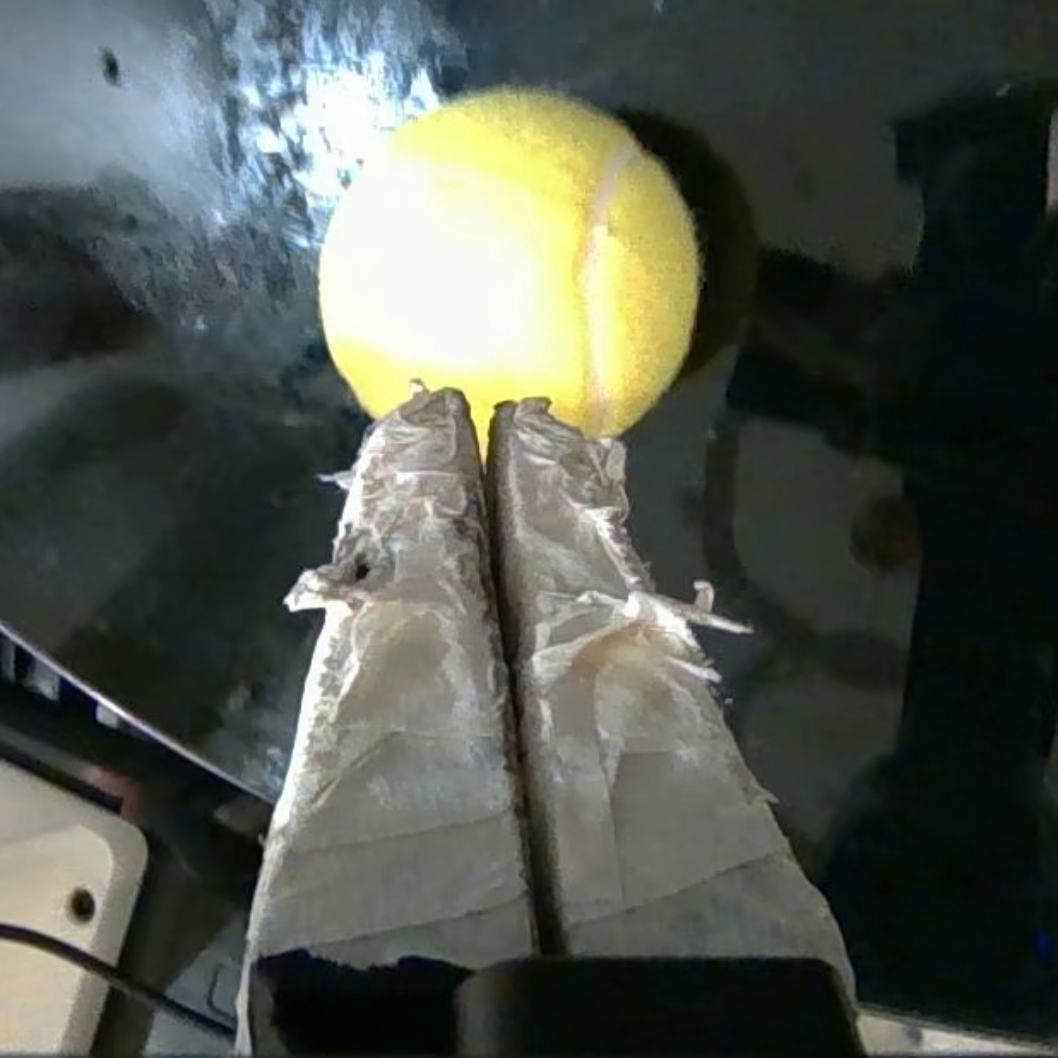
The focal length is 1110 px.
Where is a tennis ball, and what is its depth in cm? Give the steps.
Location: (511, 243)
Endpoints: (319, 259), (702, 264)
Size in pixels = √((702 - 319)² + (264 - 259)²) = 383 px
Real size ≈ 6.6 cm
Depth = focal length · real size / size in pixels = 1110 · 6.6 / 383 = 19.1 cm
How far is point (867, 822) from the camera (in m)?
0.23
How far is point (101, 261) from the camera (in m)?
0.28
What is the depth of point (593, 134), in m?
0.18
